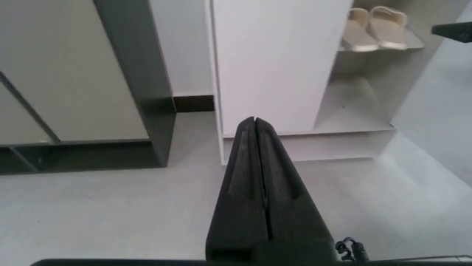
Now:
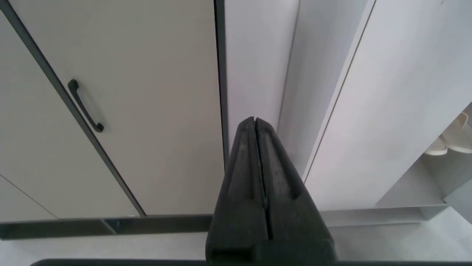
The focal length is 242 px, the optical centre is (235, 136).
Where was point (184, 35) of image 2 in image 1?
out of view
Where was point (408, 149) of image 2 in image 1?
[321, 35]
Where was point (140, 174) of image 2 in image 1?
[24, 71]
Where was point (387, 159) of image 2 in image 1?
[301, 51]
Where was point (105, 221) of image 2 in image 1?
[17, 152]
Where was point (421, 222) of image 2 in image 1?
[373, 157]
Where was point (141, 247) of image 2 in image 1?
[64, 185]
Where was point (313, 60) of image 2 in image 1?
out of view
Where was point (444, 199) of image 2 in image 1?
[390, 122]
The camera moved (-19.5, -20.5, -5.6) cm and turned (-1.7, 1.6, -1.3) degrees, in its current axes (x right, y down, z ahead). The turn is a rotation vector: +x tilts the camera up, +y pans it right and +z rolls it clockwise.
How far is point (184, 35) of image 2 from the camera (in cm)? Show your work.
Same point in image 1: out of view, so can't triangulate
Depth: about 27.6 cm
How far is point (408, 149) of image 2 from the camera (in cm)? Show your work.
Same point in image 1: (321, 35)
Lens distortion: small
Without the rotation = (321, 35) rotated by (1.7, -1.6, 1.3) degrees = (317, 29)
Shift in y = 29 - 149 = -120 px
Pixels from centre = 29 - 136 = -107 px
Depth = (focal length * move down - pixels from centre * move ahead) / shift = (242 * (-20.5) - (-107) * (-5.6)) / (-120) = (-4961 - 599.2) / (-120) = -5560.2 / (-120) = 46.3 cm
